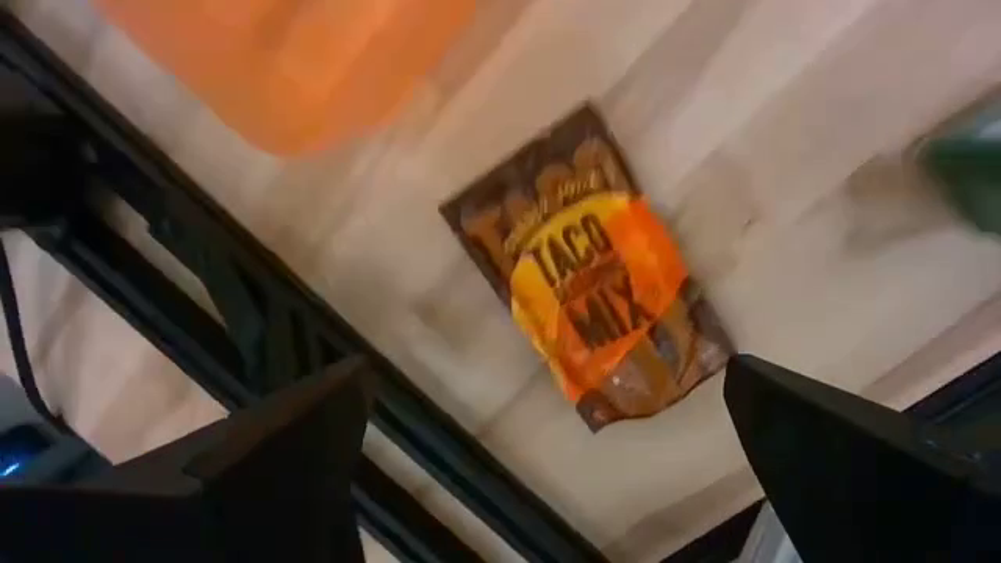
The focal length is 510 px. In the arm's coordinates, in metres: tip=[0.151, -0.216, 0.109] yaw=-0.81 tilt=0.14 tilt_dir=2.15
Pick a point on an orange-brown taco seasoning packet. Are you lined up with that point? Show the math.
Orange-brown taco seasoning packet: pixel (557, 227)
Spot straight below the gripper: (565, 245)
Gap right in the image ~ -0.004 m
Gap up in the image ~ 0.007 m
Image right, in the arm's axes = (cos(yaw), sin(yaw)) = (cos(-0.81), sin(-0.81)) = (0.689, -0.724)
Image up, in the arm's axes = (-sin(yaw), cos(yaw)) = (0.724, 0.689)
Move = gap right * image right + gap up * image up = -0.004 * (0.689, -0.724) + 0.007 * (0.724, 0.689) = (0.002, 0.008) m
Goal = tip + move = (0.151, -0.216) + (0.002, 0.008) = (0.153, -0.208) m
Distance to move = sqrt(0.002**2 + 0.008**2) = 0.008 m
Lined up (within 0.02 m)? 0.008 < 0.02, so yes
